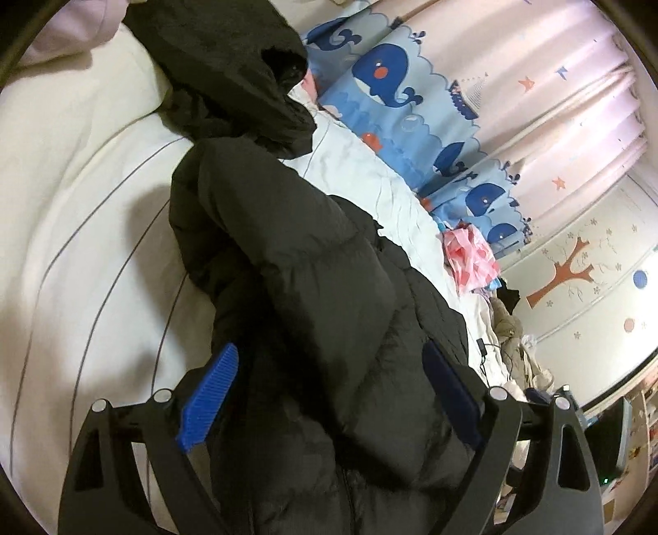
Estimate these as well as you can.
The pink patterned cloth at x=473, y=260 — depth? Use cm. Just the number.
=> 109.0
The whale-print curtain at x=390, y=82 — depth? Use cm. Just the number.
=> 85.0
Pixel x=187, y=326 — depth? Use cm. Just the number.
=> 21.5
Pixel x=385, y=65 — depth? Use cm. Just the number.
=> 78.6
Pixel x=438, y=287 — depth? Use cm. Just the number.
=> 83.5
